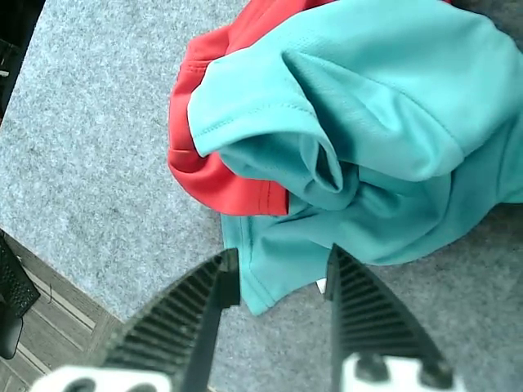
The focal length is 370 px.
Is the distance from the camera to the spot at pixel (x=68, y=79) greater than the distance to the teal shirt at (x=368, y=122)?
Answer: Yes.
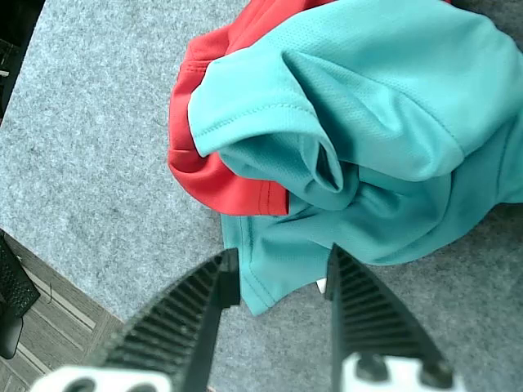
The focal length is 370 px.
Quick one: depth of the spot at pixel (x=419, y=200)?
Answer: Around 8 in.
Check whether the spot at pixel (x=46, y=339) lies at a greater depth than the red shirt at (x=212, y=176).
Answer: Yes.
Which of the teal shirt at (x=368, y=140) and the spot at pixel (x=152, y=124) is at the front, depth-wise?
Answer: The teal shirt at (x=368, y=140).
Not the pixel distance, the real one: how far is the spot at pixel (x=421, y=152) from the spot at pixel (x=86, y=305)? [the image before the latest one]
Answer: Around 50 in.
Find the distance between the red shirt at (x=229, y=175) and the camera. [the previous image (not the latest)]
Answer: Around 9 in.
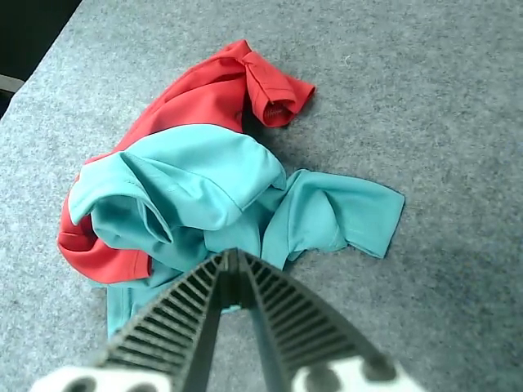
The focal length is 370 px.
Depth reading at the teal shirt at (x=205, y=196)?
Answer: Around 10 in.
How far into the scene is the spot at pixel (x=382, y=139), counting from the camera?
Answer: Around 13 in.
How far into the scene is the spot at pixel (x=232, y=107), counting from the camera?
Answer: Around 12 in.
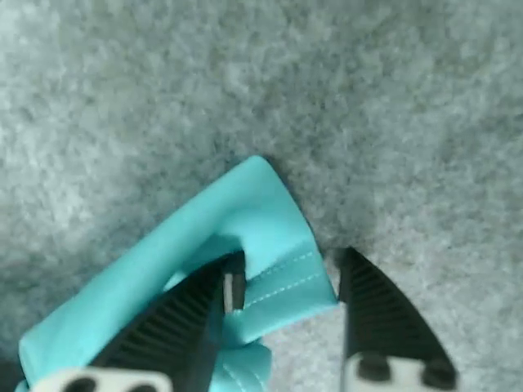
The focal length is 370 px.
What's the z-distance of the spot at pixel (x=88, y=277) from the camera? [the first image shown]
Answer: Around 12 in.
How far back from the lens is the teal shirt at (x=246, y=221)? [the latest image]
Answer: Around 4 in.
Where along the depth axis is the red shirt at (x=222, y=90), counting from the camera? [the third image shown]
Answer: Around 12 in.
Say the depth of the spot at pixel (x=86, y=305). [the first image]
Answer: Around 47 in.
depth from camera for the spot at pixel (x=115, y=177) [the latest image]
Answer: Around 4 in.
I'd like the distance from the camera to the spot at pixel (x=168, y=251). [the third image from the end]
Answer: Around 11 in.
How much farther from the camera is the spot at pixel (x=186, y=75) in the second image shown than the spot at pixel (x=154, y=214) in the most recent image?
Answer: 5 in.
